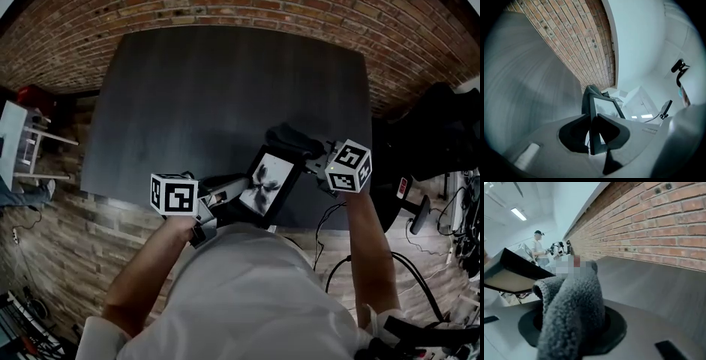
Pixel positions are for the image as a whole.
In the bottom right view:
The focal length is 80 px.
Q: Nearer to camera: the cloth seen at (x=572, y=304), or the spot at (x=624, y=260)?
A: cloth seen at (x=572, y=304)
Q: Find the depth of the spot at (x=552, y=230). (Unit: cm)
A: 341.9
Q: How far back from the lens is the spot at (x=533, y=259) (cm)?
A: 22.5
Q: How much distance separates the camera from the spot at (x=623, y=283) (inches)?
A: 18.3
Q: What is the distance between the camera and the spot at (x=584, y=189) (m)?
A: 0.560
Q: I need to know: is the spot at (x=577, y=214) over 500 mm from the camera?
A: yes
